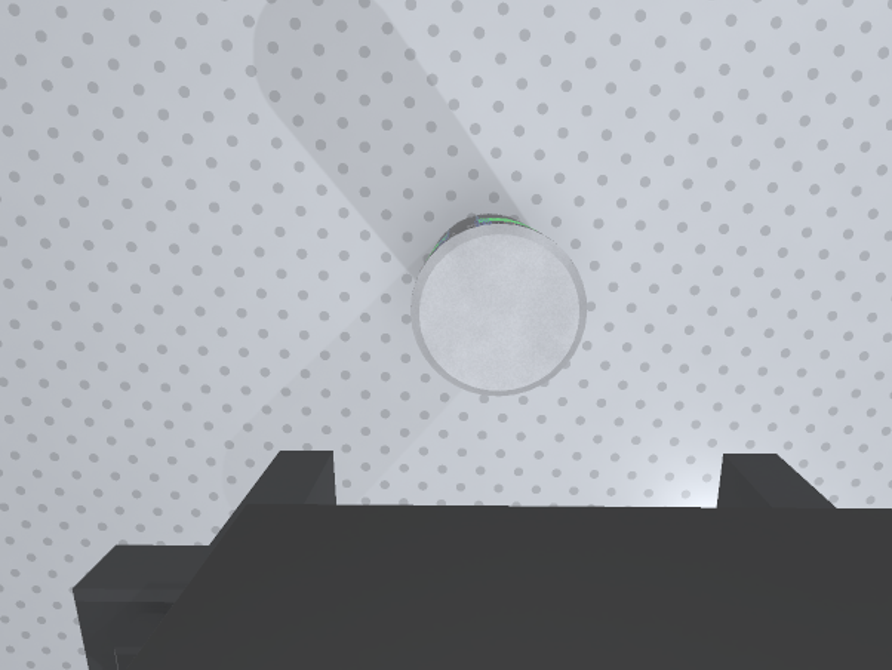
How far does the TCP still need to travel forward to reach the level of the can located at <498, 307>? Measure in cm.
11.4 centimetres
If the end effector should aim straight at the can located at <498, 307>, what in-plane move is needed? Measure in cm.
0.2 centimetres left, 1.2 centimetres up
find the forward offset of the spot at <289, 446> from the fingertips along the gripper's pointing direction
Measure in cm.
22.0 centimetres
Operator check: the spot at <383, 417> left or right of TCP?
left
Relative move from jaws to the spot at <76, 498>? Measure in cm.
27.8 centimetres left, 14.3 centimetres down, 21.6 centimetres forward
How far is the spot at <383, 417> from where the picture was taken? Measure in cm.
34.7 centimetres
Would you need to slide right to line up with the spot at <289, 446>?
no
